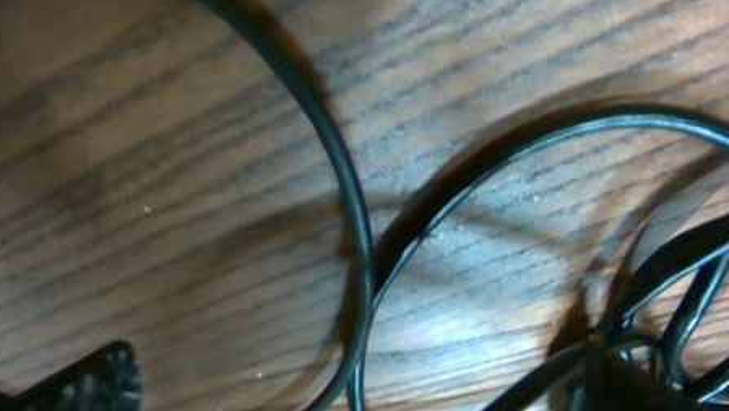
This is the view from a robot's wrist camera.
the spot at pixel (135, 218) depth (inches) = 4.4
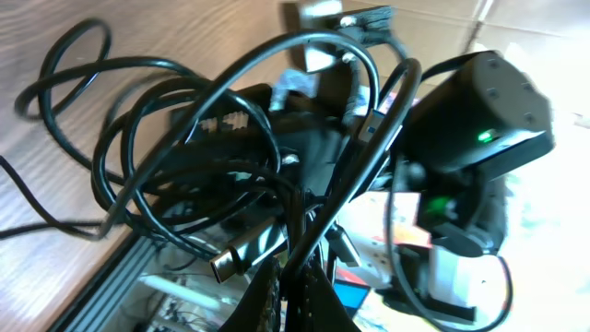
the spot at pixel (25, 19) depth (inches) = 8.5
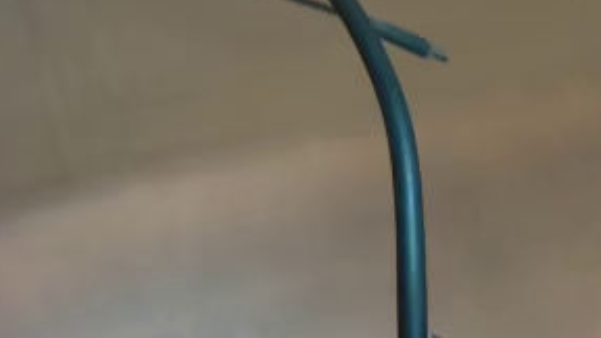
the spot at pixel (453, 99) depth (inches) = 28.6
